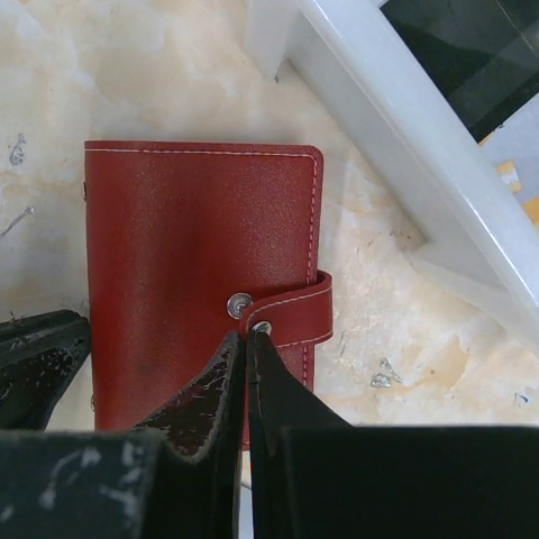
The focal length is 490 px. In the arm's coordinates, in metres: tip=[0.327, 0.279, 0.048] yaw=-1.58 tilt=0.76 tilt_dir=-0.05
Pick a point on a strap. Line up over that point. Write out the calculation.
Strap: at (295, 311)
Spot straight below the gripper: (246, 318)
Offset right in the picture ~ 0.015 m
Offset up in the picture ~ 0.007 m
Picture right, in the arm's axes = (cos(yaw), sin(yaw)) = (cos(-1.58), sin(-1.58)) = (-0.009, -1.000)
Picture up, in the arm's axes = (-sin(yaw), cos(yaw)) = (1.000, -0.009)
Move = offset right * picture right + offset up * picture up = 0.015 * (-0.009, -1.000) + 0.007 * (1.000, -0.009) = (0.007, -0.015) m
Goal = tip + move = (0.327, 0.279) + (0.007, -0.015) = (0.334, 0.264) m
Distance to move = sqrt(0.007**2 + (-0.015)**2) = 0.017 m
Lined up to begin with (within 0.02 m)? 0.017 < 0.02, so yes
